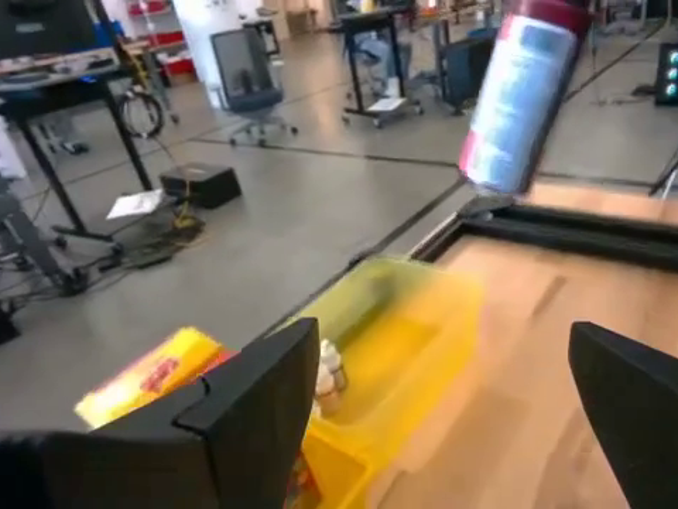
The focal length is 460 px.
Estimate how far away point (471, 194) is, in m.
2.776
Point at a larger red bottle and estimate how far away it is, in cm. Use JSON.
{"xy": [545, 27], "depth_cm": 16.9}
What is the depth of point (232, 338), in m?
1.878
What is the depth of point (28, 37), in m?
2.242
